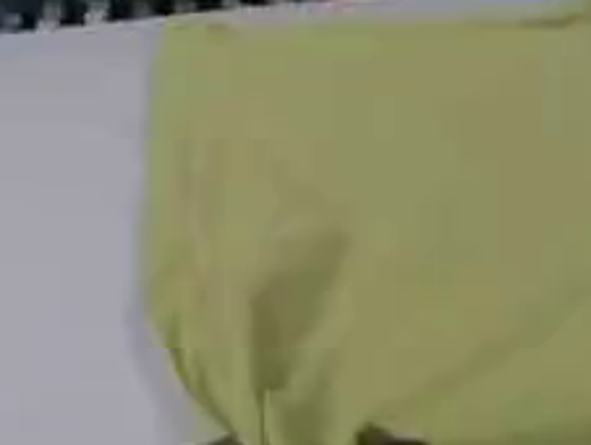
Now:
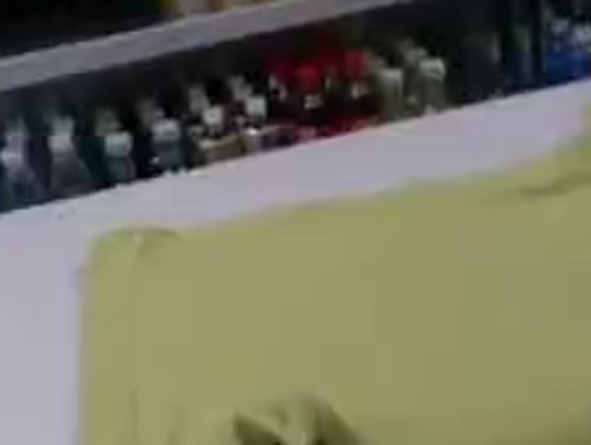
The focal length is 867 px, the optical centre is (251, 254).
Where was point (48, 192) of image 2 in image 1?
hidden
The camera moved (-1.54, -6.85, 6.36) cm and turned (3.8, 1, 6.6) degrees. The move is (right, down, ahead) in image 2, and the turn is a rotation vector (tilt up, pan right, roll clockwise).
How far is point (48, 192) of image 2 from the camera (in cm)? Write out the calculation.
Same point in image 1: hidden, so can't triangulate
Estimated depth ≈ 126.0 cm
